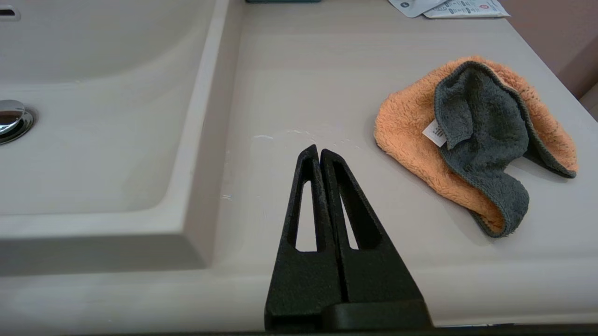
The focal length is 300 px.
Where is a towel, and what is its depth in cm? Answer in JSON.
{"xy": [499, 125], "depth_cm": 24.5}
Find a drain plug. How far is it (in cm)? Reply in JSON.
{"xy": [15, 115], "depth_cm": 36.5}
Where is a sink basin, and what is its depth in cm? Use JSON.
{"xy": [109, 63], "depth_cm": 38.7}
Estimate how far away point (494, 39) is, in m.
0.35
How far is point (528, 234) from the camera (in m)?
0.23
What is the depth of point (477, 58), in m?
0.26
